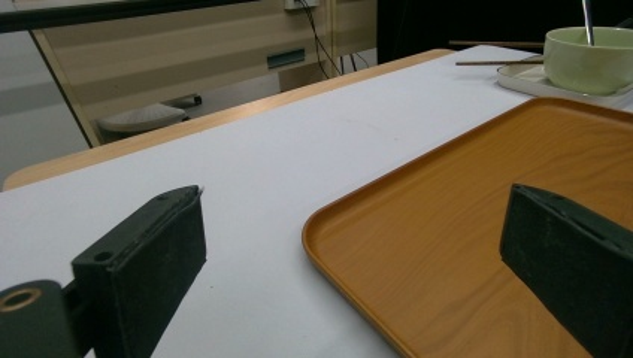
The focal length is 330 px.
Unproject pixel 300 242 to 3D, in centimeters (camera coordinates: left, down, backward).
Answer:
(1.2, 4.5, -23.1)

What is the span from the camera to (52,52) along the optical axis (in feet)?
3.41

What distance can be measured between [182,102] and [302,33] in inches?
40.11

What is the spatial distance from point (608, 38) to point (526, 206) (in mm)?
526

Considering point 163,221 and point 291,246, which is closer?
point 163,221

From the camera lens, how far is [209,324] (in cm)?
18.2

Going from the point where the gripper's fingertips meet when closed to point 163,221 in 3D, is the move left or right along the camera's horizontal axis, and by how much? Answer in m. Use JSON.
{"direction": "left", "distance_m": 0.045}

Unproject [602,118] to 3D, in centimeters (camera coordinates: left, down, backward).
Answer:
(-31.3, -6.6, -35.3)

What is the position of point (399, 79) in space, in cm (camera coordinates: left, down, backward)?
(-12.9, -15.6, -50.7)

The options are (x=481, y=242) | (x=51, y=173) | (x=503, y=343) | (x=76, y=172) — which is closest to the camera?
(x=503, y=343)

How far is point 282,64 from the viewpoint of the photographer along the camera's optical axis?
1.54 meters

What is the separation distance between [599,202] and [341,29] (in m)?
1.55

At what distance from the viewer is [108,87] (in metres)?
1.18

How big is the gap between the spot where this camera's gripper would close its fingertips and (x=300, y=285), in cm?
10.7

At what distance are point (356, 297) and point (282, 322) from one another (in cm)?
4.3

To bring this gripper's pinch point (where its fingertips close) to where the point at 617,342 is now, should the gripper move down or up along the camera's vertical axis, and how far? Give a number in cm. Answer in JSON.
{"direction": "down", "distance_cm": 2.5}

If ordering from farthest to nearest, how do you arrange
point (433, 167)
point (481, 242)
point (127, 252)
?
point (433, 167)
point (481, 242)
point (127, 252)

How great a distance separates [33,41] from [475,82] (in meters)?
1.24

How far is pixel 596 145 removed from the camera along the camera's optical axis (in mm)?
310

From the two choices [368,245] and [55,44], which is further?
[55,44]

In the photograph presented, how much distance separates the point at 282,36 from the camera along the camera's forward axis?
1464 millimetres

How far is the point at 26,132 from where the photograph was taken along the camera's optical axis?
1061 millimetres

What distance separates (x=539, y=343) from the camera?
0.16 metres

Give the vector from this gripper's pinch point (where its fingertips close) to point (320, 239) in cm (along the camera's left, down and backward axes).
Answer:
(0.7, 3.5, -11.4)

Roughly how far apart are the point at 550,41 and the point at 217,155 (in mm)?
431

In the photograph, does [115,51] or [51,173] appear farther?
[115,51]

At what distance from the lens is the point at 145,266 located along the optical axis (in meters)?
0.07
